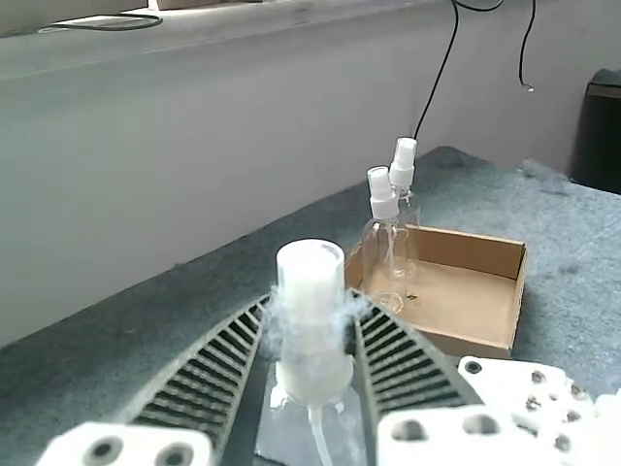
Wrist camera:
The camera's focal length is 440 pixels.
Input: What's the 3D distance the pale wall near <194, 146> to point <605, 73>? Measure in millimeters. Just the number.
Output: 1078
Input: Let me know the depth of the pale wall near <194, 146>. Measure in millimeters. Just the number.
Output: 481
Input: what depth is point <531, 270> at
Measure in millimeters. Just the number.
Output: 447
Input: What's the range from the camera to point <44, 306>? Measure in millimeters. Just the number.
Output: 446
Input: Give an estimate of the distance between point <567, 316> and point <44, 306>. Measure in millimeters. Just the number.
Output: 501
